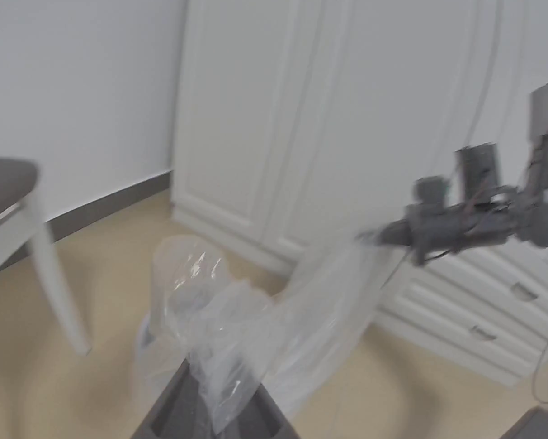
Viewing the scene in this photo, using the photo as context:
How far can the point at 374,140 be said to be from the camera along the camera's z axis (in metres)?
0.543

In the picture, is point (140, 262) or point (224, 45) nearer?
point (224, 45)

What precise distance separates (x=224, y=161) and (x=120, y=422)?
724mm

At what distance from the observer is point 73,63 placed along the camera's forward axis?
43.3 cm

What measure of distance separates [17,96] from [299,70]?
73.4cm

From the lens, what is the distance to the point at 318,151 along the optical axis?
601 mm

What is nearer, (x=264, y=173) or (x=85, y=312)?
(x=85, y=312)

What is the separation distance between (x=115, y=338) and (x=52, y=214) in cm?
48.6

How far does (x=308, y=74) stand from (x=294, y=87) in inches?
1.88

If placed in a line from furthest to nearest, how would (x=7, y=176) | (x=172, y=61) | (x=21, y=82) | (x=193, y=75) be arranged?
(x=172, y=61) → (x=193, y=75) → (x=21, y=82) → (x=7, y=176)

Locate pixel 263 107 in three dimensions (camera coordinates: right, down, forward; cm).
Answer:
(-1.9, -30.0, 60.0)

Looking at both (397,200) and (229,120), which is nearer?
(397,200)

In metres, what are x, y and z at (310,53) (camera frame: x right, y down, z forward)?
(0.107, -0.396, 0.505)

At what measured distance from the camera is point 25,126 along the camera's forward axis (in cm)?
37.2

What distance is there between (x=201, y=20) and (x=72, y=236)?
845mm

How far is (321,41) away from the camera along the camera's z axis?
486mm

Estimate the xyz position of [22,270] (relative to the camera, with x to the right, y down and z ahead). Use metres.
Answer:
(-0.750, 0.158, 0.432)

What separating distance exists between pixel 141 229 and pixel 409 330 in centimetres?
102.8

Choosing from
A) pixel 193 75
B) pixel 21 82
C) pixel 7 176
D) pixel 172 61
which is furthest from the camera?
pixel 172 61

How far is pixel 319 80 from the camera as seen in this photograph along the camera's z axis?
1.731ft

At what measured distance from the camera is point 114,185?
0.767 m

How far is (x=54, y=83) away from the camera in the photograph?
15.99 inches

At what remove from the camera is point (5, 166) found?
0.153 m
